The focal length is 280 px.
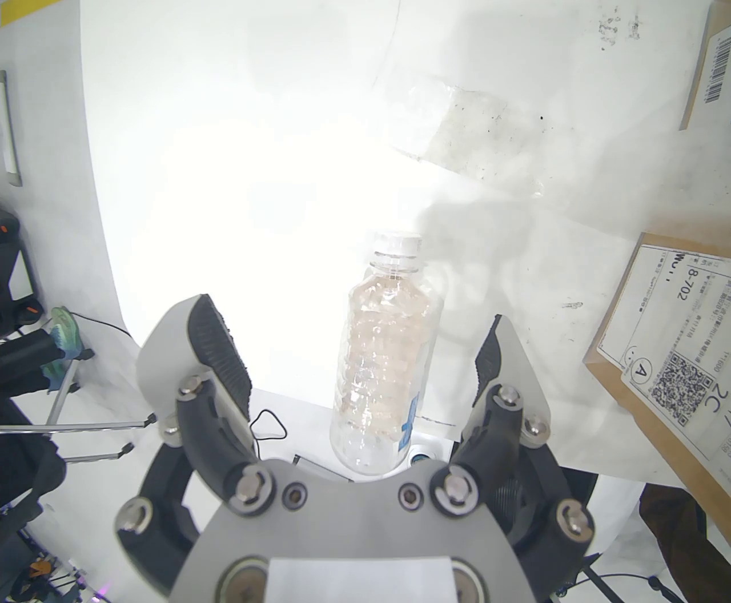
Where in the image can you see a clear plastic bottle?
(388, 354)

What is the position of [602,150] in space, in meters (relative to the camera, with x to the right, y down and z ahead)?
(0.149, -0.093, 0.154)

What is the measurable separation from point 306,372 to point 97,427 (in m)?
1.467

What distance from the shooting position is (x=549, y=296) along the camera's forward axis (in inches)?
7.50

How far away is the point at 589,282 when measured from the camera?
0.594 ft

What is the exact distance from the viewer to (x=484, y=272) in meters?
0.196

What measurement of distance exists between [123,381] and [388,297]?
1723 mm

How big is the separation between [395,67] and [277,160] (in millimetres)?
101

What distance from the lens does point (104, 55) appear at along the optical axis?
20.3 cm

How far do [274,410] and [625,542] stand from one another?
67.60 inches

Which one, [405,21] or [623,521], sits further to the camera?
[623,521]

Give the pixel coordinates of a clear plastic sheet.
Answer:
(469, 125)

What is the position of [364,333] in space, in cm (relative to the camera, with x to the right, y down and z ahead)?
(0.5, 2.0, 18.7)

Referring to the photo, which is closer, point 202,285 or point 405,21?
point 405,21

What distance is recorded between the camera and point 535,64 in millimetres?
147

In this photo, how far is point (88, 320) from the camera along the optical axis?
1253mm

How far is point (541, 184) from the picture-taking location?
169mm

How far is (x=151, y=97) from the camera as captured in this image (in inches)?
8.17

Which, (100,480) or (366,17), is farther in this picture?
(100,480)
